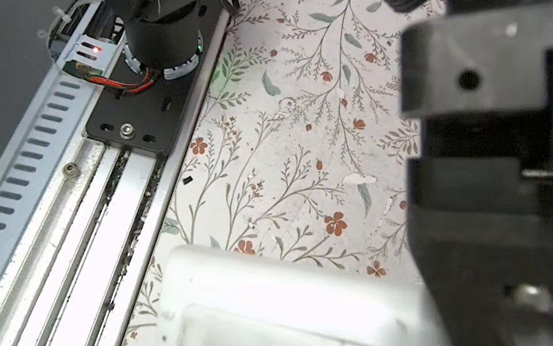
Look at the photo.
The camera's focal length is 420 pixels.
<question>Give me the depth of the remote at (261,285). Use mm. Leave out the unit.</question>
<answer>119</answer>
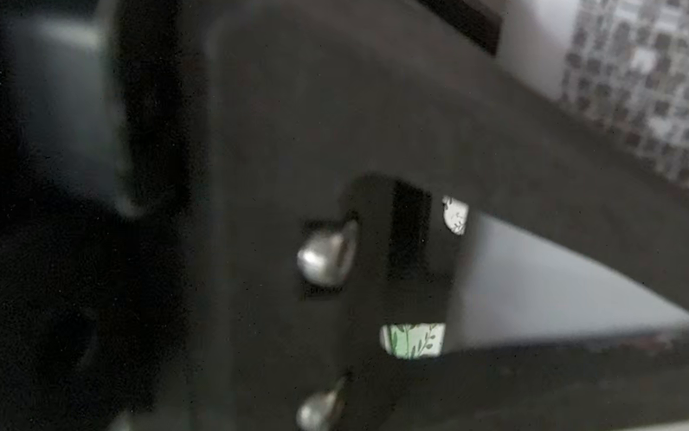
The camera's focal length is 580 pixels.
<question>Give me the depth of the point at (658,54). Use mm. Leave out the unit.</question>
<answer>58</answer>
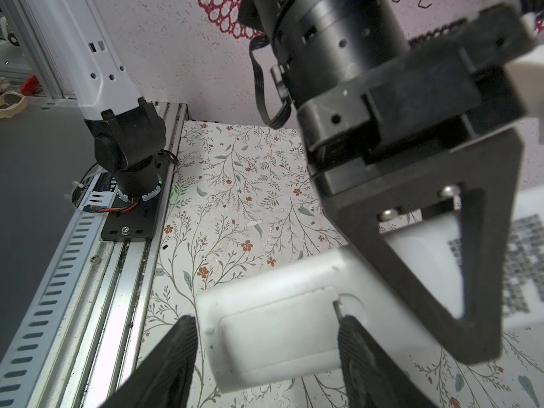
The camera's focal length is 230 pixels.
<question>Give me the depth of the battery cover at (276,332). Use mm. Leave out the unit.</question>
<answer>106</answer>
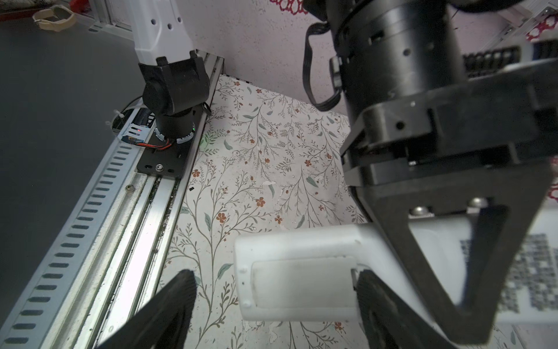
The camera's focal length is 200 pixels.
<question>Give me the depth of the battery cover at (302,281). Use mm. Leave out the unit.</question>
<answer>108</answer>
